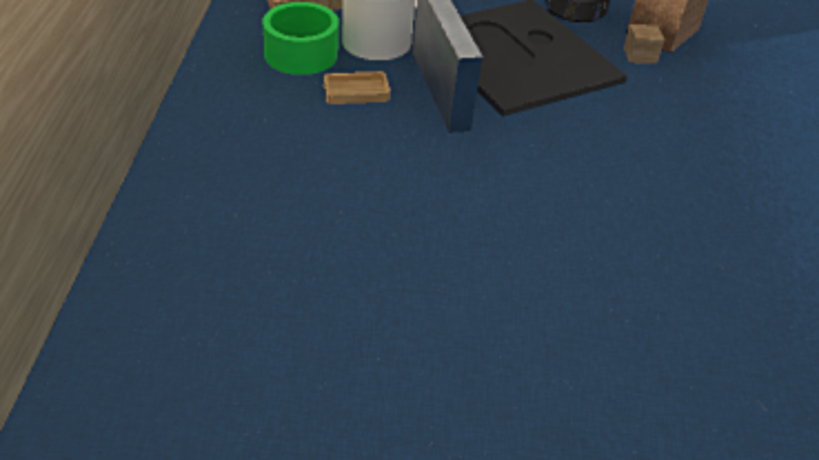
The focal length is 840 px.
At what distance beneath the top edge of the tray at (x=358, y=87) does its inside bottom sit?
8 mm
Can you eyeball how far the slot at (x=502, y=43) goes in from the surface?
6 mm
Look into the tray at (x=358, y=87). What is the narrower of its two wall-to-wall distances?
37 mm
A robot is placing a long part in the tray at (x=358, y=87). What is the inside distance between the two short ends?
67 mm
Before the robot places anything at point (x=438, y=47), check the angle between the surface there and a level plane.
89 degrees
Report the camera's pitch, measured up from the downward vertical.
46 degrees
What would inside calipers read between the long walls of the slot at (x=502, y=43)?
50 mm
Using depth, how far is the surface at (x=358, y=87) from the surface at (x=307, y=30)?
131 mm
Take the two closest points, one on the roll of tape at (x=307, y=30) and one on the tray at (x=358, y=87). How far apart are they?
24 mm
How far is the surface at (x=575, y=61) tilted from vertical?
90 degrees
